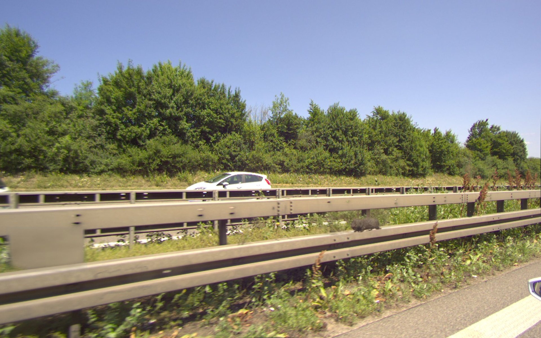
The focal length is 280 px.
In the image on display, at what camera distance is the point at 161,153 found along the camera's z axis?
24.2m

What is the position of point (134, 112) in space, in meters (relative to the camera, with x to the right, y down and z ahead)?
(-12.03, -4.88, 24.16)

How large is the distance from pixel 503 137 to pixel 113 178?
76179mm

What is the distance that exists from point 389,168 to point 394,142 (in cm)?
375

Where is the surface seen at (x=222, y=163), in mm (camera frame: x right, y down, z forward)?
(-5013, -718, 27703)

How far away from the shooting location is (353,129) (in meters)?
36.4

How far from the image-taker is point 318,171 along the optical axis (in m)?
34.3

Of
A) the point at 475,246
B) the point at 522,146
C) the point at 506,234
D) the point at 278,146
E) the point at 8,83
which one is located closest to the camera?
the point at 475,246

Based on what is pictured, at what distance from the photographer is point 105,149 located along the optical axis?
23.3 meters

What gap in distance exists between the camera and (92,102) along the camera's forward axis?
80.8ft

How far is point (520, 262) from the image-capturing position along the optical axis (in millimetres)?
4753

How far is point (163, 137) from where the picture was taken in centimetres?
2469

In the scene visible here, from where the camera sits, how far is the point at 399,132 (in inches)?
1684

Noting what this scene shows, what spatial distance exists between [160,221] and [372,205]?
9.25ft

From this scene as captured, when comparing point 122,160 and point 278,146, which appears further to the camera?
point 278,146

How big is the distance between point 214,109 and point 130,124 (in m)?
8.33

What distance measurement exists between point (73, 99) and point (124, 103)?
3.76 metres

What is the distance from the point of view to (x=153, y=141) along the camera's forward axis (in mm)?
23567

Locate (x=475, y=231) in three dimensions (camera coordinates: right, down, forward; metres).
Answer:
(3.69, 1.05, 5.04)

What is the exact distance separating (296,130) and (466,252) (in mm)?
30421

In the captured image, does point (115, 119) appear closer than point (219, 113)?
Yes

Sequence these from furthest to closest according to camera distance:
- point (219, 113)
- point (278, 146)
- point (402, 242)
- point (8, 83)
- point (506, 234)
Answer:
point (278, 146) → point (219, 113) → point (8, 83) → point (506, 234) → point (402, 242)

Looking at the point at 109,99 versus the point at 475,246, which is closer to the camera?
the point at 475,246
